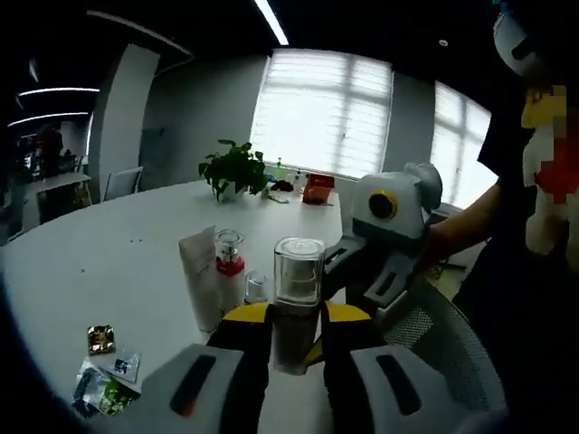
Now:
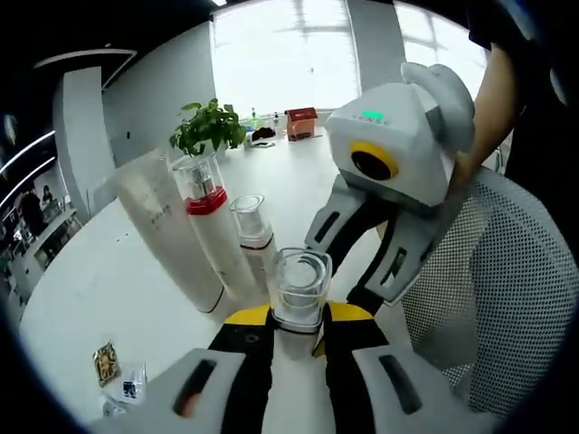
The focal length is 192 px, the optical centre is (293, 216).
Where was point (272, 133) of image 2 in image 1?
[290, 188]
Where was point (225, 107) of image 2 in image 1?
[256, 153]
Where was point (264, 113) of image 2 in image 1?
[289, 164]
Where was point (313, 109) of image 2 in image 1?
[332, 179]
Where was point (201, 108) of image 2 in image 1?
[235, 147]
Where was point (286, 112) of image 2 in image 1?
[308, 174]
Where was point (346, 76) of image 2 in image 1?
[372, 149]
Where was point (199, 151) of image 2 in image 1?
[221, 187]
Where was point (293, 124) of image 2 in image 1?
[311, 188]
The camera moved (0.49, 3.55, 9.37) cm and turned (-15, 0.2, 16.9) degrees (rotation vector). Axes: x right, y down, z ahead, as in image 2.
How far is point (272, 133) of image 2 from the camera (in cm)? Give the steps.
In image 1: (290, 188)
Lens distortion: too large to triangulate
Depth by eye ≈ 136.4 cm
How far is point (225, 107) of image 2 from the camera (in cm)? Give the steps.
In image 1: (256, 153)
Lens distortion: too large to triangulate
Depth by eye ≈ 89.4 cm
